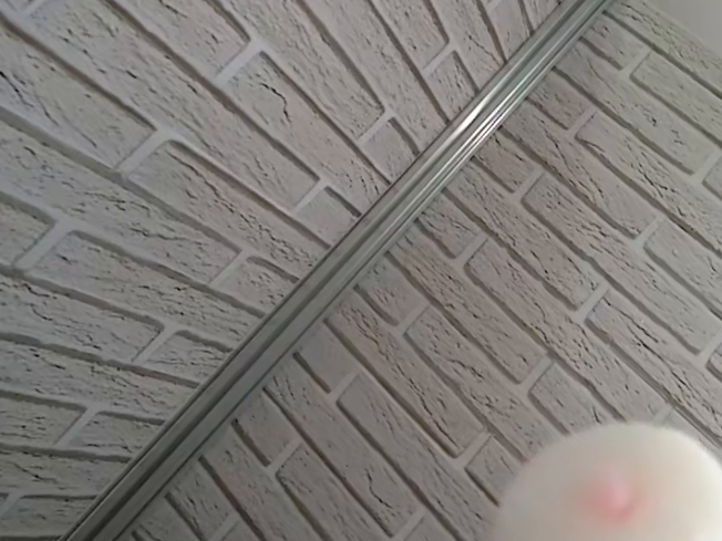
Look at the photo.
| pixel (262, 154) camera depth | 27.2 inches |
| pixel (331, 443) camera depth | 31.4 inches |
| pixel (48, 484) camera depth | 31.7 inches |
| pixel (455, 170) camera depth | 32.4 inches |
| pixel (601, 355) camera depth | 27.6 inches |
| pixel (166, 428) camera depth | 33.6 inches |
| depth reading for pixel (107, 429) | 31.7 inches |
